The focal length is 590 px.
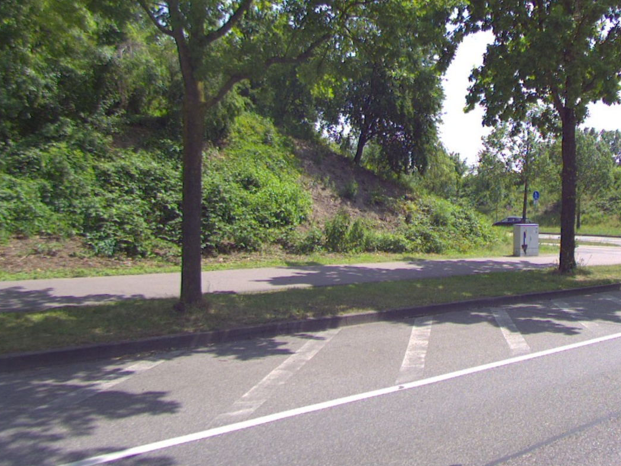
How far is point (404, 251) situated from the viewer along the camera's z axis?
19174 millimetres

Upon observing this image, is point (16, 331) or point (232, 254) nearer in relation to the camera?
point (16, 331)

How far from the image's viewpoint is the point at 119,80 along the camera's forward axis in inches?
697

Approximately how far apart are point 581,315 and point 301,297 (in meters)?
4.67

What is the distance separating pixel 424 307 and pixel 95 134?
1264 centimetres

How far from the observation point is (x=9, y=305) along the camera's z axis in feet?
30.7

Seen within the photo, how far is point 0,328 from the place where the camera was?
7.88 meters

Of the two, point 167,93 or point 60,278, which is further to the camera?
point 167,93

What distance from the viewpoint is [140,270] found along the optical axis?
43.9 feet

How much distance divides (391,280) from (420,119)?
14544 mm

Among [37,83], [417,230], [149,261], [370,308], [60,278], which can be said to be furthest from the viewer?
[417,230]

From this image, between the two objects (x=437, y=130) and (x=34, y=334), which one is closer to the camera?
(x=34, y=334)

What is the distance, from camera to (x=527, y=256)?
63.5 ft

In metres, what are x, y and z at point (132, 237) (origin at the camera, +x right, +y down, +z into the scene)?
(-4.08, 0.09, 14.42)

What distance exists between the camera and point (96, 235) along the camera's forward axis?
571 inches

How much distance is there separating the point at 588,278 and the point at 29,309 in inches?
451

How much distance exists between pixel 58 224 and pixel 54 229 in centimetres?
14

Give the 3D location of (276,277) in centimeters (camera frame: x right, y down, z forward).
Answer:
(-70, 91, 1276)

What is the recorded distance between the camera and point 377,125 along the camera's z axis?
27.0 meters

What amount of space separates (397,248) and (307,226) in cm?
310

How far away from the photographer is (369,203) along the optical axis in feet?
74.8

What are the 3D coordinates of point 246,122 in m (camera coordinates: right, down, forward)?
(-2.49, -4.28, 24.08)

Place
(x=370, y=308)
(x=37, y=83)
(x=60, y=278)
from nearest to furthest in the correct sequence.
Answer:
(x=370, y=308) → (x=60, y=278) → (x=37, y=83)
